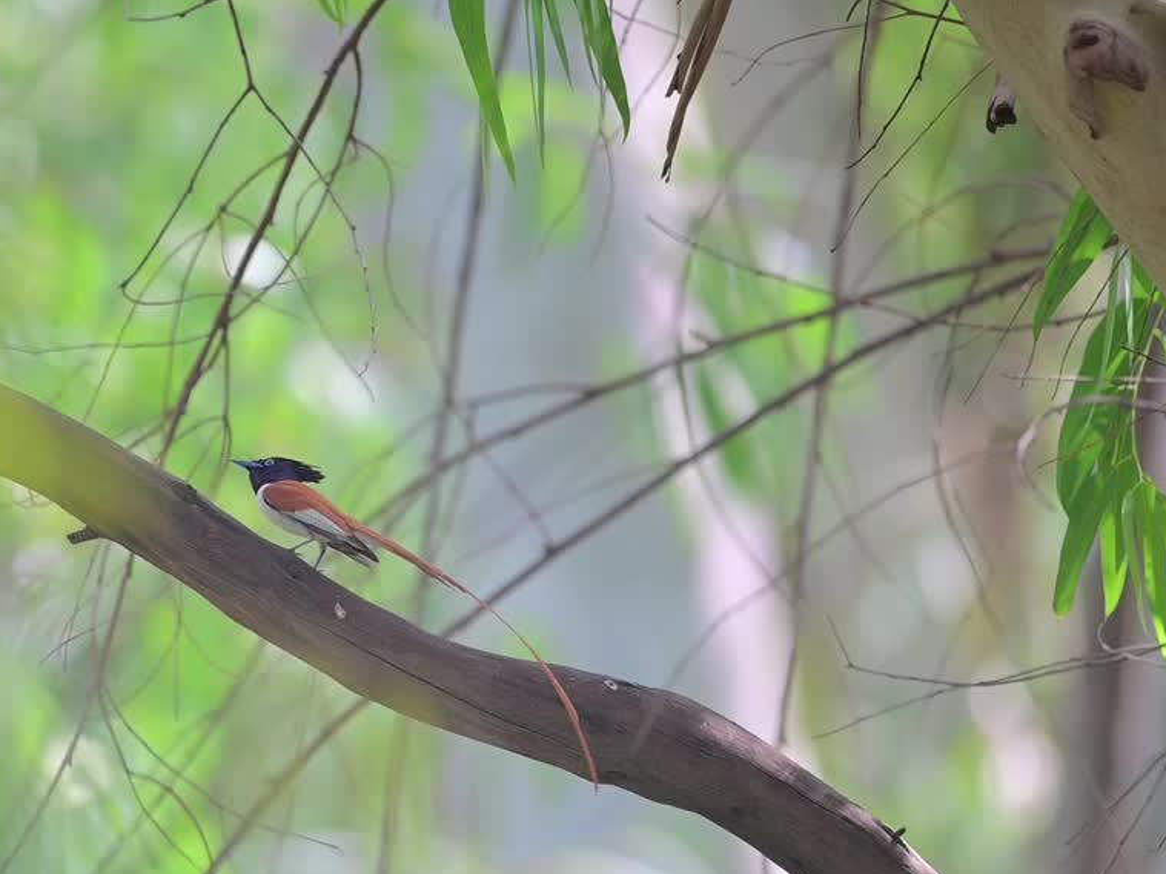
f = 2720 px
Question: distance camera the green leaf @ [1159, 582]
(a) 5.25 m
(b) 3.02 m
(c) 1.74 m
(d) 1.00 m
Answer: c

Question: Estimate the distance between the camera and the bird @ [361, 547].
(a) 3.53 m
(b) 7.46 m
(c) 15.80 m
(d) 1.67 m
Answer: d

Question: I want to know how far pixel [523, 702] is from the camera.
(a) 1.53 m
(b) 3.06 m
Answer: a

